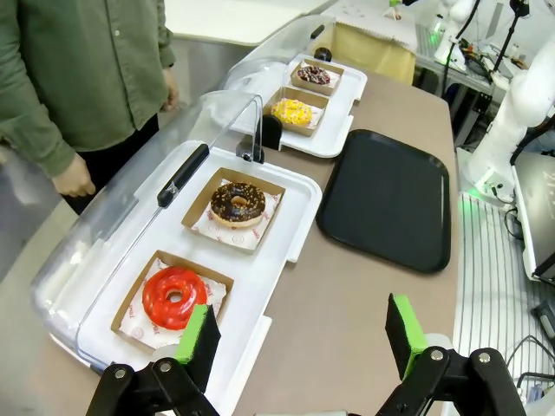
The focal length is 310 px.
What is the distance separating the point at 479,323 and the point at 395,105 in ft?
2.102

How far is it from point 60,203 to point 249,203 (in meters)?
1.463

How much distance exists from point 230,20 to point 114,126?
91.8cm

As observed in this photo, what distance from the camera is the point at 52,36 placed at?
34.9cm

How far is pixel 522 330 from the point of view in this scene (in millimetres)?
533

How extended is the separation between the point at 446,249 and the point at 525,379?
14.16 inches

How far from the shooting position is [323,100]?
0.771m

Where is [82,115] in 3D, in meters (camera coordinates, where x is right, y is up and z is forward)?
(-0.363, 0.181, 0.489)

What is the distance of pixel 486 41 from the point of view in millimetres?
1553

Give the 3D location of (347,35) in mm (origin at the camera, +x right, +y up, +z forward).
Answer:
(303, 765, 1191)

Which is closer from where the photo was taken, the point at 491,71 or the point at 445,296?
the point at 445,296

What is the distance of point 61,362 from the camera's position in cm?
34.9

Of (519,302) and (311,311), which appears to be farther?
(519,302)

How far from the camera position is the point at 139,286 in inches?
16.68

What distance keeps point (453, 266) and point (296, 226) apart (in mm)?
307

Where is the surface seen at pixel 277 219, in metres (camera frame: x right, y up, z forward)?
(0.000, -0.012, 0.544)

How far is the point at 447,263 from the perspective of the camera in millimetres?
513

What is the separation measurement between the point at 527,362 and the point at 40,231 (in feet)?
6.560

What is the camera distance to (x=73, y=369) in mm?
347

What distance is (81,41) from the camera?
1.284 ft

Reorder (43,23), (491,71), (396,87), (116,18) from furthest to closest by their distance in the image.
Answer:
(491,71) → (396,87) → (116,18) → (43,23)

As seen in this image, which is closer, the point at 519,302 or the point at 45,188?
the point at 519,302

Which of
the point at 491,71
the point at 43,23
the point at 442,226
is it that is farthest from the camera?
the point at 491,71
